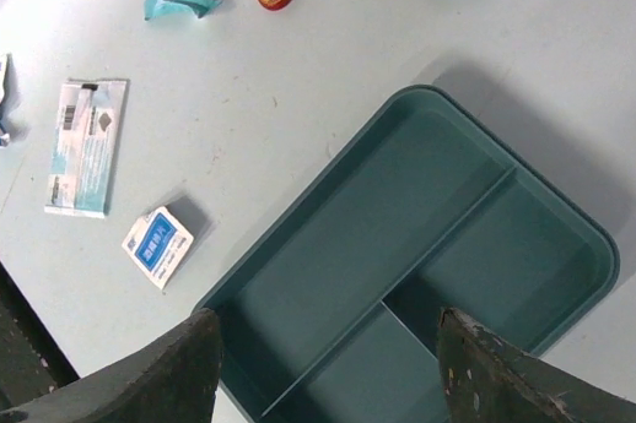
(1) Camera's-eye view: which sideways move, right or left, would risk hitting the torn teal wrapper?
a) right
b) left
Solution: b) left
(2) If the torn teal wrapper slid sideways at a constant speed, which way, right or left, would get it out of the photo later?
a) right
b) left
Solution: a) right
